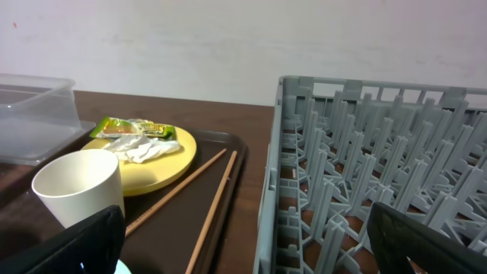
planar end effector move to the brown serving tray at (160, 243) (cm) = left: 9.0, down: 15.1
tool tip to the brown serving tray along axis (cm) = 12.5
